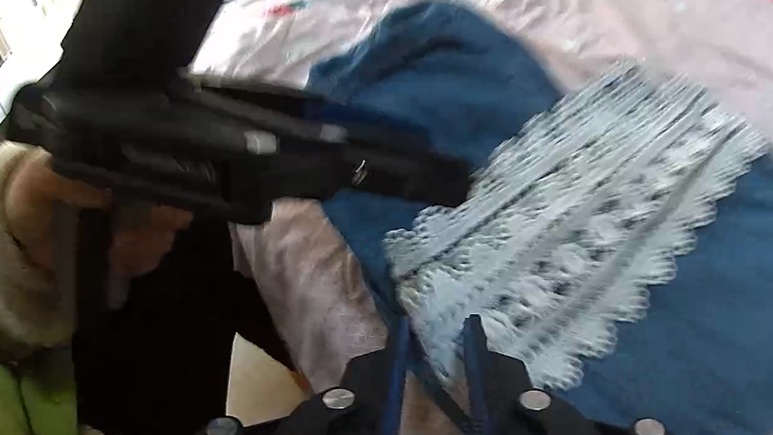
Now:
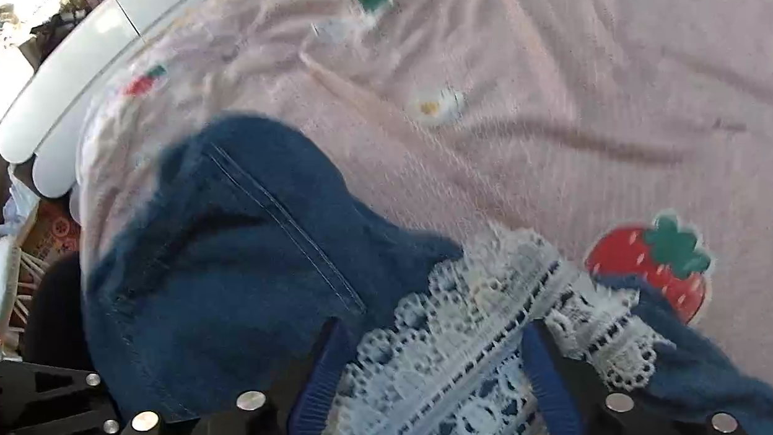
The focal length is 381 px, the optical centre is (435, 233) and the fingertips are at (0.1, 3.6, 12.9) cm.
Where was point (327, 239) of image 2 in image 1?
[526, 70]
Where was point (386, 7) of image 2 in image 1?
out of view
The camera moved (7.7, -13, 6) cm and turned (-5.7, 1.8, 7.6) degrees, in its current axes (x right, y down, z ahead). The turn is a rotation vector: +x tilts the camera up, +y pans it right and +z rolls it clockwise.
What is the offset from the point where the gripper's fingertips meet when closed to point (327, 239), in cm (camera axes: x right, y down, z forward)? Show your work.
Match in image 1: (526, 70)
Lens distortion: too large to triangulate
Depth ≈ 14.5 cm
Right of the camera = (x - centre x) · depth / focal length = (327 - 435) · 14.5 / 381 = -4.1 cm
Down from the camera = (y - centre y) · depth / focal length = (239 - 233) · 14.5 / 381 = 0.2 cm
From the fingertips = (right, down, depth) - fingertips = (-4.1, 0.2, 14.5) - (0.1, 3.6, 12.9) = (-4.2, -3.4, 1.6) cm
Between the fingers? no
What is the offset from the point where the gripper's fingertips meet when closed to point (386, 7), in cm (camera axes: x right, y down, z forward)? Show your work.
Match in image 1: out of view, so can't triangulate
Depth ≈ 27.2 cm
Right of the camera ≈ -4.0 cm
Down from the camera ≈ -18.6 cm
From the fingertips = (right, down, depth) - fingertips = (-4.0, -18.6, 27.2) - (0.1, 3.6, 12.9) = (-4.1, -22.2, 14.3) cm
Between the fingers? no
